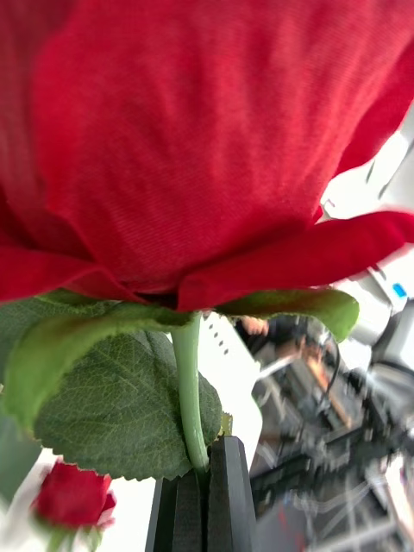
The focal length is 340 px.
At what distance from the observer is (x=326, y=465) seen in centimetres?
93.7

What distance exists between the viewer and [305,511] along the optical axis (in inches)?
110.93

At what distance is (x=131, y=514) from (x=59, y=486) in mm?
149

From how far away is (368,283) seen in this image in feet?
17.525

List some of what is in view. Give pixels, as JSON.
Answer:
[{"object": "big red rose", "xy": [198, 129]}, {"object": "leaf", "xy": [120, 405]}]

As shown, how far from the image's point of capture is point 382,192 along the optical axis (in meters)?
5.198

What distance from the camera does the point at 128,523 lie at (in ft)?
1.368

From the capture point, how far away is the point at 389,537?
2398 millimetres

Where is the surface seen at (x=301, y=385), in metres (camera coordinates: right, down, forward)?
(1.028, 1.176, 3.606)

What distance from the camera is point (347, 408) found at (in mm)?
2808

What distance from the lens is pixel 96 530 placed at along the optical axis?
0.346m

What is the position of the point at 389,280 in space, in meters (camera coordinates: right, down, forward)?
(2.884, 0.071, 5.267)

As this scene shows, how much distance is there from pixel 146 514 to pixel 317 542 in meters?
3.015

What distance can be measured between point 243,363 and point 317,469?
15.93 inches

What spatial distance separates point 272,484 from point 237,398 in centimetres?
51.3
